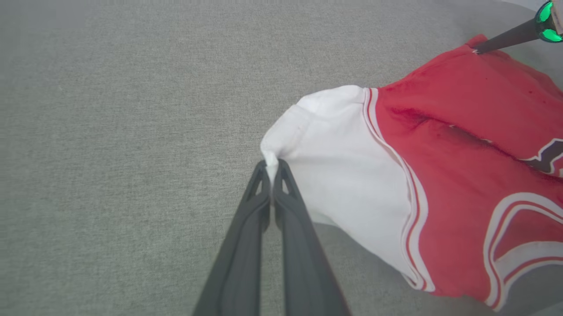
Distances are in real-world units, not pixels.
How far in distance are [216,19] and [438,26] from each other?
0.312m

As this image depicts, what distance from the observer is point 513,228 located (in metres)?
0.175

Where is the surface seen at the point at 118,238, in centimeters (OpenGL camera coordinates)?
(-11.3, -6.2, -14.5)

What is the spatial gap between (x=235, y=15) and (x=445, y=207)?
1.002ft

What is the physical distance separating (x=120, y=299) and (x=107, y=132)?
4.97 inches

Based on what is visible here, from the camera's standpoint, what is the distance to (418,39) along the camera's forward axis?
0.922 ft

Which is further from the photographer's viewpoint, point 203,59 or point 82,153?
point 203,59

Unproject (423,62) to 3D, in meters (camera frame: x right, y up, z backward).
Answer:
(0.172, 0.107, -0.257)

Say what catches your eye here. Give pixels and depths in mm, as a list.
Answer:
- white sleeve (334, 162): 170 mm

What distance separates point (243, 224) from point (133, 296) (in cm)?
12.9

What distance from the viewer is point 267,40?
0.247 meters

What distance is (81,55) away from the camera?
213mm

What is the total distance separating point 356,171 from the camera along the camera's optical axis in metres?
0.175

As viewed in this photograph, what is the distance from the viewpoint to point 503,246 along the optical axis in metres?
0.169

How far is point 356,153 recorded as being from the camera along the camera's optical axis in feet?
0.583

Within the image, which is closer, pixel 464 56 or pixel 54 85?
pixel 54 85

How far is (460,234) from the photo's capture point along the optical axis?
169mm

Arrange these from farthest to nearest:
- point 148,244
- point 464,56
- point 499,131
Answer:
point 464,56
point 499,131
point 148,244
